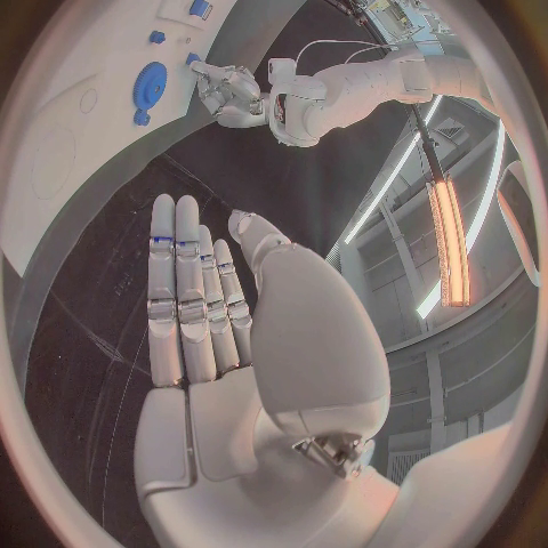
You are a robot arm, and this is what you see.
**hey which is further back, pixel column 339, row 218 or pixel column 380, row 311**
pixel column 380, row 311

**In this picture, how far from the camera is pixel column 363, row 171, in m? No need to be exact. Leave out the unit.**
0.9

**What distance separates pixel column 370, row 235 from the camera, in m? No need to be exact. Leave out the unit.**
2.7

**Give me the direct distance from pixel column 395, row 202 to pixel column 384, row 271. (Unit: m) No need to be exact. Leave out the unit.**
1.3

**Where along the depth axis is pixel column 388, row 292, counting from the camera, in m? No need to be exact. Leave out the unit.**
2.2

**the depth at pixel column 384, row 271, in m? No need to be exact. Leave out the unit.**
2.4

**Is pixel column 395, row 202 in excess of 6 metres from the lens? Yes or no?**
No

